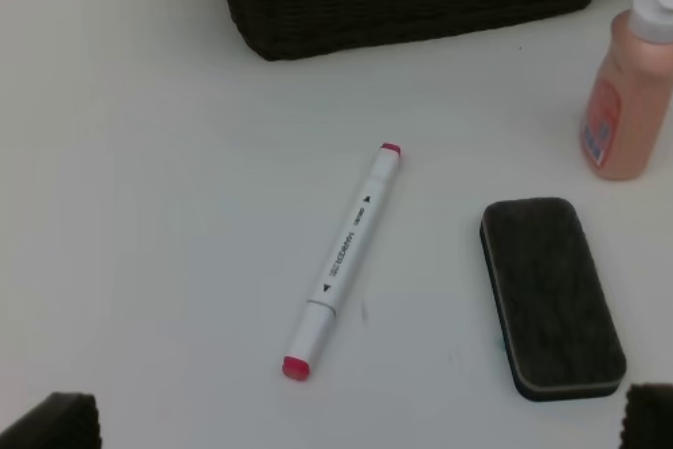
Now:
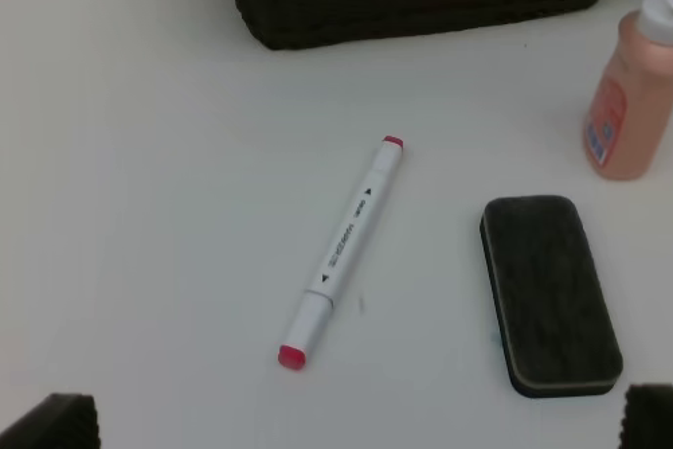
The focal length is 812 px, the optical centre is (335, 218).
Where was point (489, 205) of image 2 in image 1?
[488, 209]
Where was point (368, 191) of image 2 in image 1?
[367, 199]
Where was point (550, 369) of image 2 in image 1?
[553, 371]
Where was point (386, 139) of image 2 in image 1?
[383, 146]
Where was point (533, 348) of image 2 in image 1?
[536, 352]
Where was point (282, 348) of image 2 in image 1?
[286, 359]
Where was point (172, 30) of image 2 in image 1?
[167, 43]
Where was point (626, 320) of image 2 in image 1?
[628, 320]
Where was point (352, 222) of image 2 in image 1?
[352, 230]
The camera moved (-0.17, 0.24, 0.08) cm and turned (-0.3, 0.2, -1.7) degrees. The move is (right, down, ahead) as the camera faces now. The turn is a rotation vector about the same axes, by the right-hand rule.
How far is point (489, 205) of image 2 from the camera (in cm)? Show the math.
In image 1: (488, 209)
Lens distortion: small
With the camera's turn undone = (488, 209) rotated by (0.3, -0.2, 1.7) degrees = (485, 209)
Parallax in x = 485 − 489 = -4 px, too small to triangulate
Depth by eye ≈ 43.2 cm
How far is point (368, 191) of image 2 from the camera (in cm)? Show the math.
In image 1: (367, 199)
Lens distortion: small
With the camera's turn undone = (367, 199) rotated by (0.3, -0.2, 1.7) degrees = (365, 196)
Parallax in y = 196 − 191 = 5 px, too small to triangulate
Depth by eye ≈ 44.1 cm
